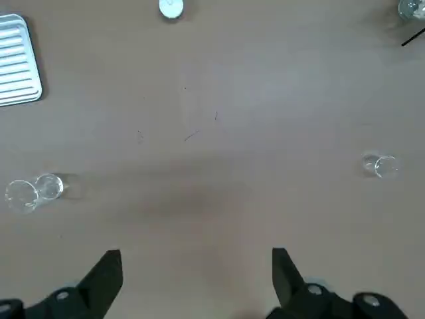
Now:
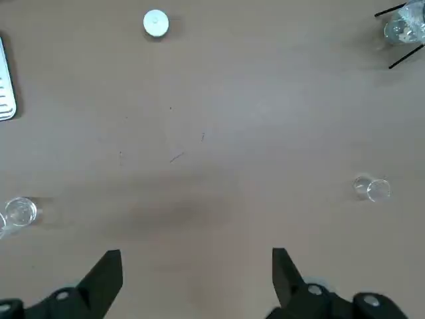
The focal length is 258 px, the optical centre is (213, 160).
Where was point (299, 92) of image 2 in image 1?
[310, 71]
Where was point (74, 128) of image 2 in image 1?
[95, 108]
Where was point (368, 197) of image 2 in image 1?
[377, 173]
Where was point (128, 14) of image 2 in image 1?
out of view
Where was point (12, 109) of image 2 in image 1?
[38, 91]
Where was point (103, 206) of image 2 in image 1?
[123, 181]
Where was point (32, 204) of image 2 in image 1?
[58, 180]
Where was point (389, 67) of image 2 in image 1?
[402, 45]
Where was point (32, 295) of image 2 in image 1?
[61, 261]
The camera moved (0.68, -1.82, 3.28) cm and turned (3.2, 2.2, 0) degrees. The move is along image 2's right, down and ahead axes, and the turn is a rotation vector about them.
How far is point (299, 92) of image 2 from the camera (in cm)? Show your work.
In image 1: (310, 71)
Lens distortion: small
Without the rotation = (310, 71) rotated by (-3.2, -2.2, 0) degrees = (297, 88)
Parallax in y = 88 - 92 = -4 px, too small to triangulate
Depth ≈ 57.6 cm
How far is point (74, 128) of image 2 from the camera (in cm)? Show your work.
In image 1: (95, 108)
Lens distortion: small
Without the rotation = (95, 108) rotated by (-3.2, -2.2, 0) degrees = (84, 122)
Parallax in x = 84 - 74 = 10 px
Pixels from centre = 84 - 213 = -129 px
Depth = (focal length * move right - pixels from centre * move ahead) / parallax = (258 * 0.68 - (-129) * 3.28) / 10 = (175.44 - (-423.12)) / 10 = 598.56 / 10 = 59.9 cm
